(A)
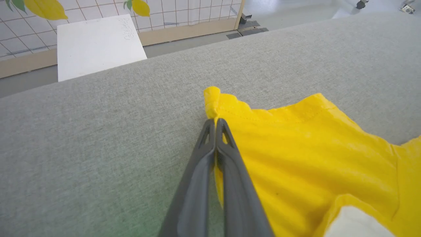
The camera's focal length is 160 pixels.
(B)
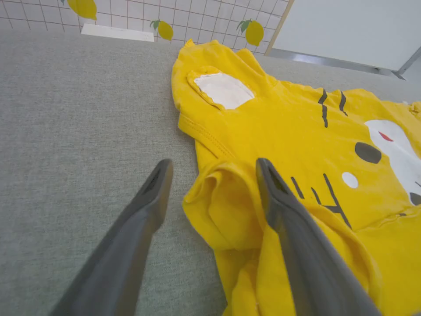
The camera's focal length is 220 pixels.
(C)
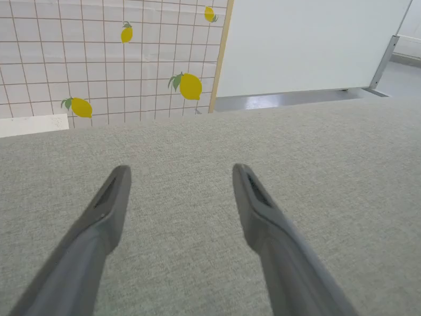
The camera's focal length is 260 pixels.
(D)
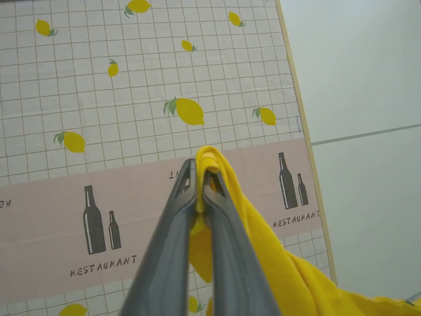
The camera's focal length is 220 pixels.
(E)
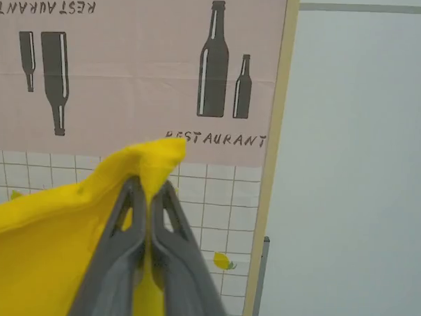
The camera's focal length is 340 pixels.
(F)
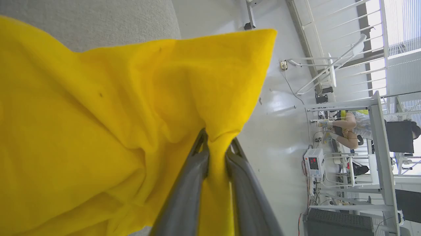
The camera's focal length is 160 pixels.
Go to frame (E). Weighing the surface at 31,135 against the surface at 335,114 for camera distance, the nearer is the surface at 31,135.
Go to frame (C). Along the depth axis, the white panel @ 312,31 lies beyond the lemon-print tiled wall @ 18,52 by 26 in.
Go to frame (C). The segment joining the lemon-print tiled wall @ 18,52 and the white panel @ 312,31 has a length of 45 in.
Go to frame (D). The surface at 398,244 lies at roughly 38 in from the camera.
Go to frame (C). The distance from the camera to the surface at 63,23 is 22 in.
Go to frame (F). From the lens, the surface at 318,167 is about 84 in away.
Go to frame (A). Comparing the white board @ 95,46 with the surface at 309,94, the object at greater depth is the white board @ 95,46.
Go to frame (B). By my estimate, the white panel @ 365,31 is 44 in from the camera.
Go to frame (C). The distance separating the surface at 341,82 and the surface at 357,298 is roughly 62 in.
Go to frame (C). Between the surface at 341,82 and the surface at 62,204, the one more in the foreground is the surface at 62,204.
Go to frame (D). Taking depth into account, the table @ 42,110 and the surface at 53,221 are 12 in apart.
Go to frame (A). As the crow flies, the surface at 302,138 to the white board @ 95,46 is 22 in.
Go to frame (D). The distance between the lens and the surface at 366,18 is 35 in.
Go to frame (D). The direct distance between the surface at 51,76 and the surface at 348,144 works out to 43 in.
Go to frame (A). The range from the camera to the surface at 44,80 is 21 in.
